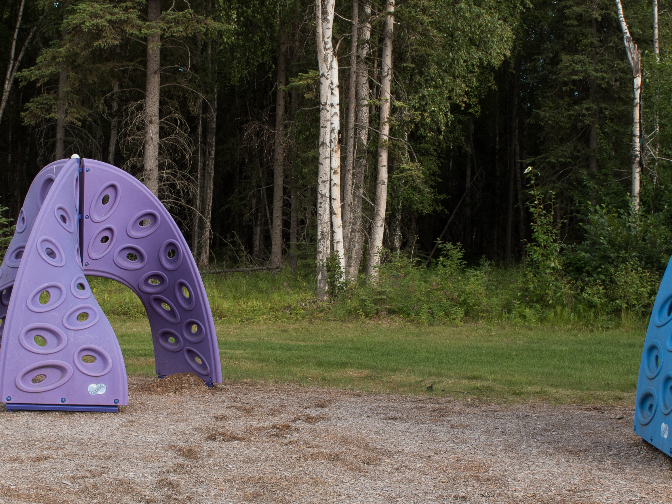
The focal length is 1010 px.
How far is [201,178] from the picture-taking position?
85.5 ft

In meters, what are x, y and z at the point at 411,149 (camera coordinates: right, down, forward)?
(1.64, -2.27, 22.52)

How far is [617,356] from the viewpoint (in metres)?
12.4

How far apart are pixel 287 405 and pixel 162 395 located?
1257mm

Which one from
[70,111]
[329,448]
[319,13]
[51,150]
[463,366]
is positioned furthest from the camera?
[51,150]

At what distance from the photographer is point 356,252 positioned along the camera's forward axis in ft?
68.1

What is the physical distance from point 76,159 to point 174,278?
150 centimetres

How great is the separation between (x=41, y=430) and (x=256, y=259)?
1845 centimetres

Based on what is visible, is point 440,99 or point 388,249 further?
point 388,249

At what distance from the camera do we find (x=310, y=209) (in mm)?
24217

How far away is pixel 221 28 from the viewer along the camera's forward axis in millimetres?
19585

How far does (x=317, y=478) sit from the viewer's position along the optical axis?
6.30 metres

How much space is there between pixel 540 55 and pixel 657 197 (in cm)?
945

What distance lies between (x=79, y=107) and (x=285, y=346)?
10177 millimetres

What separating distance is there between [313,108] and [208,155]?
589 centimetres

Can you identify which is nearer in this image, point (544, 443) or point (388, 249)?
point (544, 443)

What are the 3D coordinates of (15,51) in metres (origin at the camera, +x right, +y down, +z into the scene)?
(-8.58, -5.34, 26.52)

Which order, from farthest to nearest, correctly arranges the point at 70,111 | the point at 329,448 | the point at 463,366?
1. the point at 70,111
2. the point at 463,366
3. the point at 329,448

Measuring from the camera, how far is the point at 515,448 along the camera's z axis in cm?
730

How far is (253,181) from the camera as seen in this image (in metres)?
28.0

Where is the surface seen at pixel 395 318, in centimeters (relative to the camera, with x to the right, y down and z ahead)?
(92, 106, 1600)

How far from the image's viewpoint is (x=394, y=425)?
8.02 metres

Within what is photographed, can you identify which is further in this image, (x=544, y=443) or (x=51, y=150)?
(x=51, y=150)
